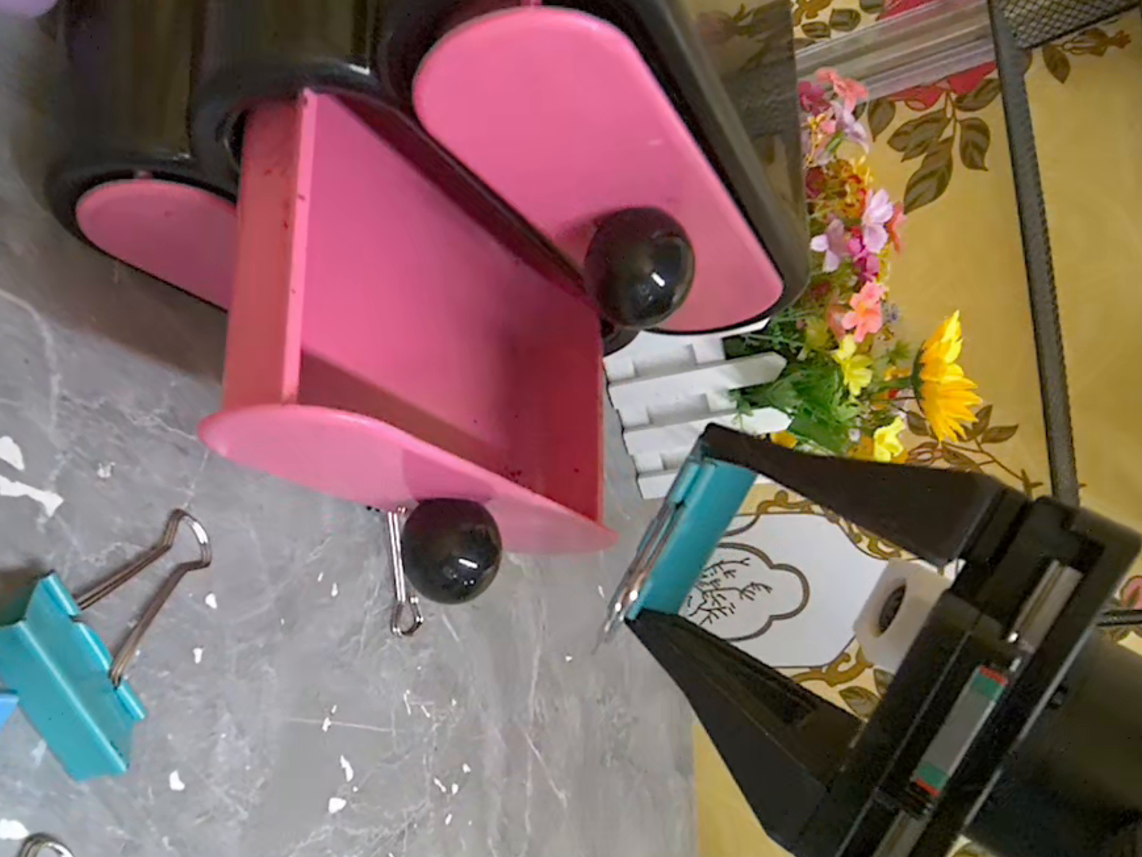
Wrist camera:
How wide should I open the fingers to get around the black knob at (635,254) (metres)? Roughly is fine.
0.03m.
